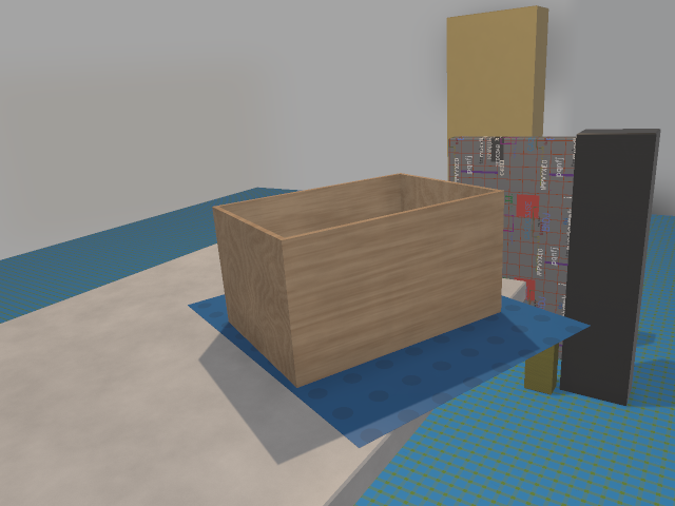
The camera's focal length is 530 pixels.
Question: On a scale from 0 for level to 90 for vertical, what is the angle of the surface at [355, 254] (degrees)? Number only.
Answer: 90

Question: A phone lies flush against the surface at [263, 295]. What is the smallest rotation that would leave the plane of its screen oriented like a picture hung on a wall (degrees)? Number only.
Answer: 0

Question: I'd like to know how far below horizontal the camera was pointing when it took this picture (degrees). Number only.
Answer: 18

